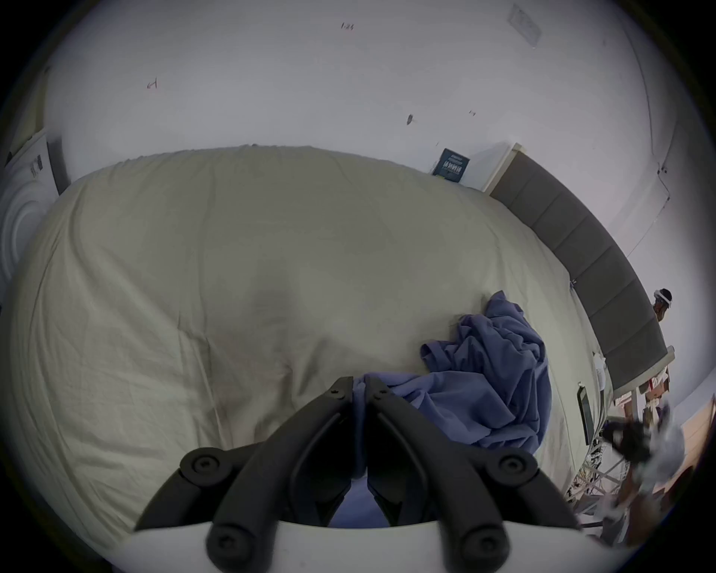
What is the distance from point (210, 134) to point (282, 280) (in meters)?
0.720

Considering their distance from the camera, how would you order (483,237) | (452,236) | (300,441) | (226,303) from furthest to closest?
(483,237), (452,236), (226,303), (300,441)

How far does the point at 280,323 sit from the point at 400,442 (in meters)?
0.196

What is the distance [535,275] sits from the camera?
0.508 m

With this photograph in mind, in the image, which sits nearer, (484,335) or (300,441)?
(300,441)

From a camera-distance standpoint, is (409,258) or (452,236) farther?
(452,236)

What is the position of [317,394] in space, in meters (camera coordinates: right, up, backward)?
(-0.040, -0.107, -0.191)

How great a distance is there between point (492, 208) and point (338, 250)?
776mm

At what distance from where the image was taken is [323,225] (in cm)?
34.9

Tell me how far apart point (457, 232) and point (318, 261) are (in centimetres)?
37.9

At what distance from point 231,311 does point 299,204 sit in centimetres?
24.5

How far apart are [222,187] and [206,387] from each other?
38.2 centimetres

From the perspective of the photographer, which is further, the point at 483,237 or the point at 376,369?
the point at 483,237

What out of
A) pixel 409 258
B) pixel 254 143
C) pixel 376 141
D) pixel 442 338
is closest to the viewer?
pixel 442 338

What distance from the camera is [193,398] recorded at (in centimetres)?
14.6

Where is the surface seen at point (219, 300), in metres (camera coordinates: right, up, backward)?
(-0.163, -0.015, -0.215)

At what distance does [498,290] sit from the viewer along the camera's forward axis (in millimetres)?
392

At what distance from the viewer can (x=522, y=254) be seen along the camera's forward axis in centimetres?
55.4

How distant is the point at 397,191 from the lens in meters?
0.535

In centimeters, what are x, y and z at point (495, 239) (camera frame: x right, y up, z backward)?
(41.2, 14.4, -54.3)

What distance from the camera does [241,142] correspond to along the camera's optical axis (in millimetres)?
564

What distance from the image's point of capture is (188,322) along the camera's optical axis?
0.186m

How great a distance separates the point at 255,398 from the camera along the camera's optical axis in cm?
17.0
